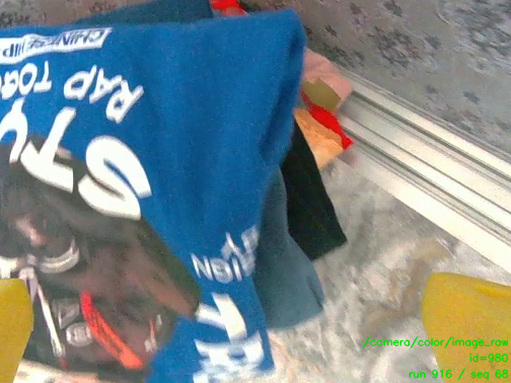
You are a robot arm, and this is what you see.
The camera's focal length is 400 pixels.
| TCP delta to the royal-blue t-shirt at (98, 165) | Left by 4.7 centimetres, up by 0.3 centimetres, forward by 6.0 centimetres. |
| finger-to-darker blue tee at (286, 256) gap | 12.6 centimetres. |
